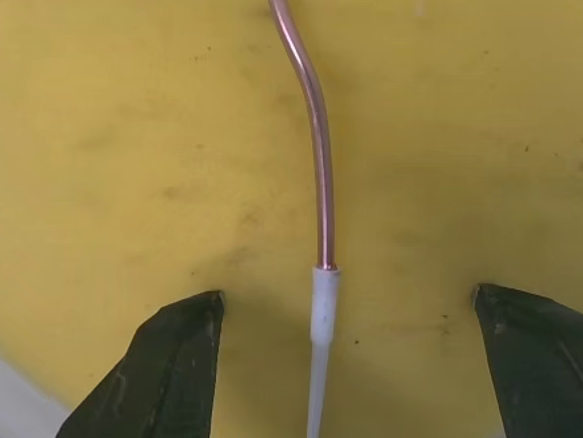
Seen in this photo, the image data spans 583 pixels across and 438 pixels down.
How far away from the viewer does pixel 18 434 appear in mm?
120

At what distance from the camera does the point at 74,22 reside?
0.329ft

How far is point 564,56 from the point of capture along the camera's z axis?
0.09 m

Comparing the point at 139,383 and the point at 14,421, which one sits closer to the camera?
the point at 139,383

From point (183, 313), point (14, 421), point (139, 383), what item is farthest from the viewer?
point (14, 421)

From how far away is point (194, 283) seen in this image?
4.13 inches

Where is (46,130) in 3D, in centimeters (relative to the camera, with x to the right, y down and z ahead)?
(-4.8, -1.7, 10.3)

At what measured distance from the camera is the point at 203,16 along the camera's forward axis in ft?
0.32

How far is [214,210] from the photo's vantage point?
10.3cm

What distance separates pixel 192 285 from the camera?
0.10 metres

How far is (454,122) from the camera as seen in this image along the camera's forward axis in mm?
97

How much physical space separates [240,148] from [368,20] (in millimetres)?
33

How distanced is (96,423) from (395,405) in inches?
2.43

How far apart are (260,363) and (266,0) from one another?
0.07m

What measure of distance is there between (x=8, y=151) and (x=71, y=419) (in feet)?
0.20

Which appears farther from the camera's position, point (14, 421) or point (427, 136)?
point (14, 421)

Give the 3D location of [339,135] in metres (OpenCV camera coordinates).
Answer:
(0.009, -0.016, 0.098)

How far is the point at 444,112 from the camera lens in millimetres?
96

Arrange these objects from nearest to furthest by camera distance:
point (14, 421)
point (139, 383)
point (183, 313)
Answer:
point (139, 383)
point (183, 313)
point (14, 421)

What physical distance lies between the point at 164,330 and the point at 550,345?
0.200 ft

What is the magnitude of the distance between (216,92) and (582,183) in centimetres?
7.1

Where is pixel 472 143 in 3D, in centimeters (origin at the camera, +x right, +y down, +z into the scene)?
(3.4, -1.4, 9.7)
